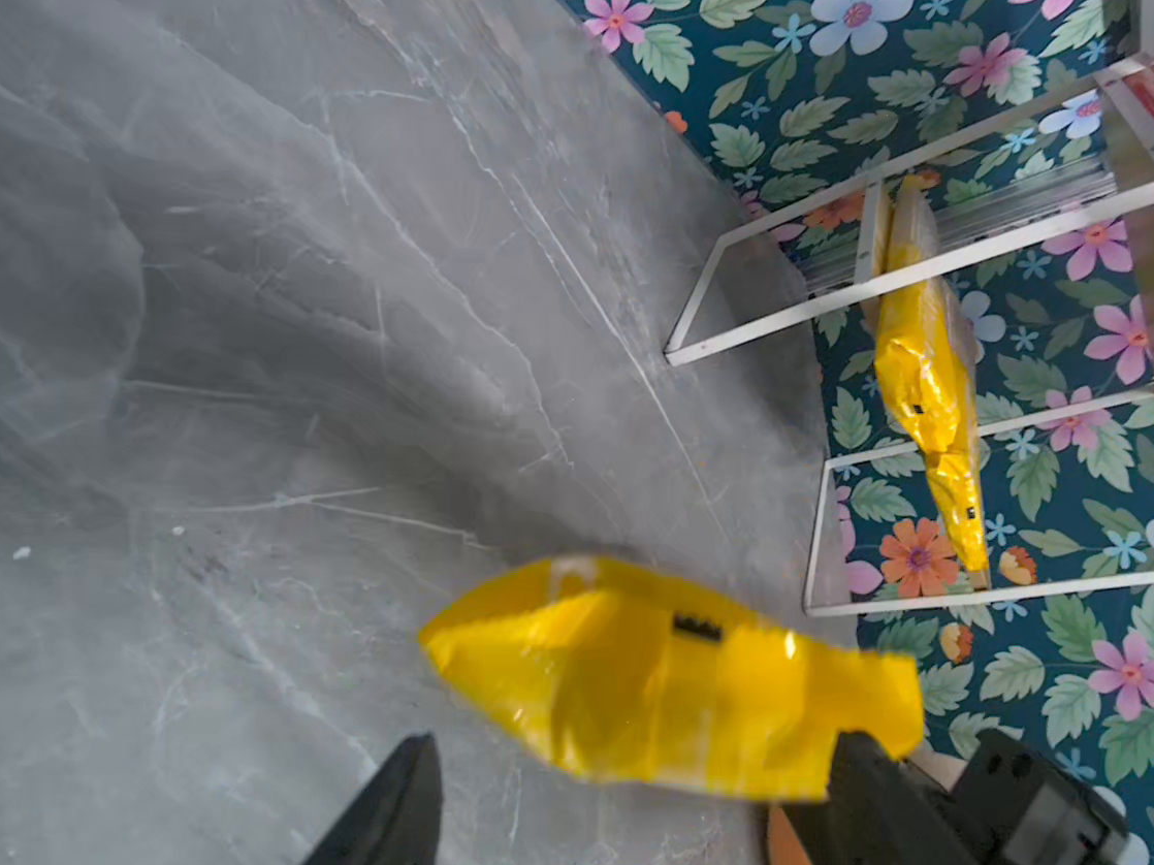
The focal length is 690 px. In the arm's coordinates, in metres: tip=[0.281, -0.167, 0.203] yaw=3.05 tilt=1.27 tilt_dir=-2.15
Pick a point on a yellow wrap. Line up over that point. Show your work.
Yellow wrap: pixel (921, 347)
Spot straight below the gripper: (38, 802)
Offset right in the image ≈ 0.302 m
Offset up in the image ≈ 0.226 m
Image right, in the arm's axes = (cos(yaw), sin(yaw)) = (cos(3.05), sin(3.05)) = (-0.996, 0.091)
Image up, in the arm's axes = (-sin(yaw), cos(yaw)) = (-0.091, -0.996)
Move = offset right × image right + offset up × image up = 0.302 × (-0.996, 0.091) + 0.226 × (-0.091, -0.996) = (-0.321, -0.198) m
Target = tip + move = (0.281, -0.167) + (-0.321, -0.198) = (-0.040, -0.365) m
Length of the move = √((-0.321)² + (-0.198)²) = 0.377 m
Lined up before moving (within 0.02 m)? 0.377 ≥ 0.02, so no
